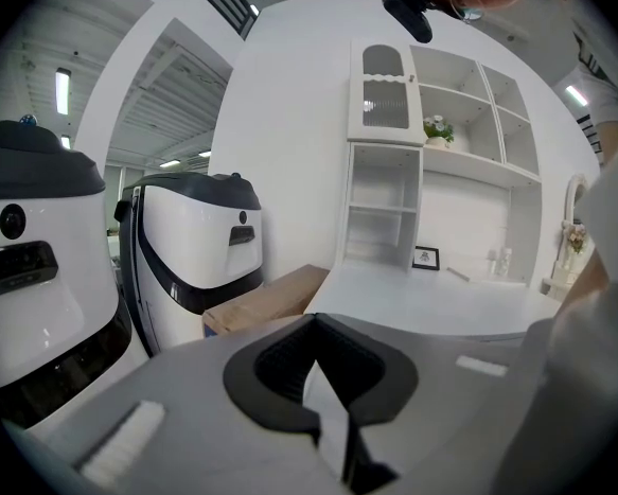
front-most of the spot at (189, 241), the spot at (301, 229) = The spot at (189, 241).
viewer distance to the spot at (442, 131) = 43.6 centimetres.
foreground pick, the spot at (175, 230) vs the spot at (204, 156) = The spot at (175, 230).
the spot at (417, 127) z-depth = 43.7 centimetres.
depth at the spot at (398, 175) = 71.0 centimetres.
